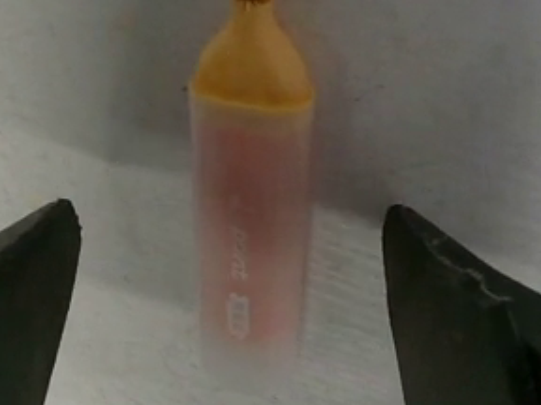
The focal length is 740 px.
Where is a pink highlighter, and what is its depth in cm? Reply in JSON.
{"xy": [252, 89], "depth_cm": 13.0}
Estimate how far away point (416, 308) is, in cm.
12.5
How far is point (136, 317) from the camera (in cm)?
18.8
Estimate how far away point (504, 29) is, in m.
0.125
